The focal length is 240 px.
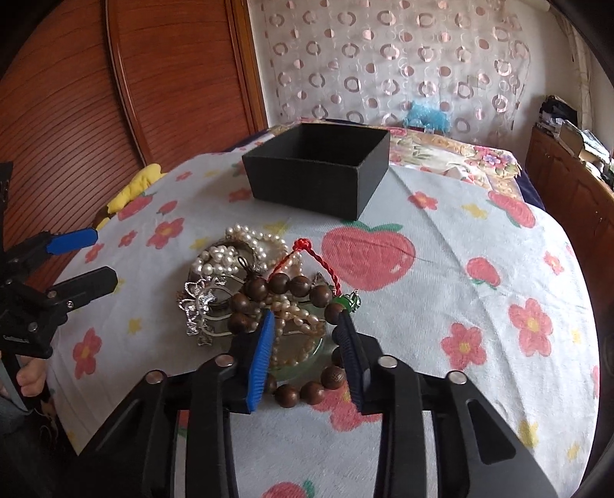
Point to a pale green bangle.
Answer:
(303,364)

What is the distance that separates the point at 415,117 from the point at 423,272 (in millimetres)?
1914

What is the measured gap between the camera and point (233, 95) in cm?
99.0

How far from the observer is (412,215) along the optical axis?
212mm

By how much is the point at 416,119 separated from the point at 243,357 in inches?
79.74

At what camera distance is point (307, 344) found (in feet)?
0.408

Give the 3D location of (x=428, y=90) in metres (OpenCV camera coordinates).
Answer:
(0.959, -1.318, 1.322)

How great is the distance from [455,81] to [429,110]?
0.360 m

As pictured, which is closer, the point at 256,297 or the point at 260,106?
the point at 256,297

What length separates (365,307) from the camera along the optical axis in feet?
0.500

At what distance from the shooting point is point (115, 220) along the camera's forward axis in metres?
0.296

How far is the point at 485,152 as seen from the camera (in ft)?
2.891

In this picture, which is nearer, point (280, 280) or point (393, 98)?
point (280, 280)

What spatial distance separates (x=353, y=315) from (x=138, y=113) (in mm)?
970

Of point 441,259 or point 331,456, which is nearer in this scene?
point 331,456

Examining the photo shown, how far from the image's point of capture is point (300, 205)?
0.761 feet

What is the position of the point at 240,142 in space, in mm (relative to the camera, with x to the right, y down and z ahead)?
(-344, -610, 1101)

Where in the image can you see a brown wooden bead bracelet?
(301,286)

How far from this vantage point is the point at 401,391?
0.058 meters
